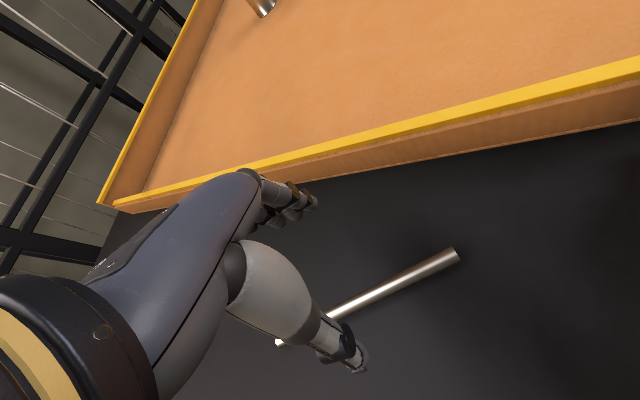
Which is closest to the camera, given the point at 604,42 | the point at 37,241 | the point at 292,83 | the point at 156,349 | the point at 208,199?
the point at 156,349

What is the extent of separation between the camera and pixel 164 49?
1.276 m

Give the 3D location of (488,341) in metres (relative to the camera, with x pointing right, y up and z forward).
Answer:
(0.136, -0.114, 0.210)

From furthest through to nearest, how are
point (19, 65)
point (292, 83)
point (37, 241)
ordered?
1. point (19, 65)
2. point (37, 241)
3. point (292, 83)

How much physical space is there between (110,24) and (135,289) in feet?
8.752

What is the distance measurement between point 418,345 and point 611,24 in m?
0.350

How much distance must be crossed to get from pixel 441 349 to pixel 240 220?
21.8 centimetres

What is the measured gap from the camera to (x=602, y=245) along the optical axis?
0.195 metres

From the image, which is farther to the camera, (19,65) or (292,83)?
(19,65)

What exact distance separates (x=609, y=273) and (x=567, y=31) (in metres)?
0.242

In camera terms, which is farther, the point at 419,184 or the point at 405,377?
the point at 419,184

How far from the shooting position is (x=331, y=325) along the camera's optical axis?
0.132 metres

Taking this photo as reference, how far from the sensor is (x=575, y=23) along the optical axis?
0.264m

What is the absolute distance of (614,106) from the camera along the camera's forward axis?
201mm

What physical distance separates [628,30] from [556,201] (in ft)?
0.572

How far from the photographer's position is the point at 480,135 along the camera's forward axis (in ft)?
0.821

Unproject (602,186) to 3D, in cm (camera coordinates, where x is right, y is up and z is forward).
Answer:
(22.6, 1.1, 20.8)

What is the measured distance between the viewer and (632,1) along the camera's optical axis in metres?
0.243

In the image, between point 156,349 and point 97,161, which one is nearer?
point 156,349

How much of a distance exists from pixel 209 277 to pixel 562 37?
0.387m

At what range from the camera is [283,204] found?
0.174 metres

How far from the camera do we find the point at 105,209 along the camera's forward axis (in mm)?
1741

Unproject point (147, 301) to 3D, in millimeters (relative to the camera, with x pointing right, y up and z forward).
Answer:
(-44, -26, 66)
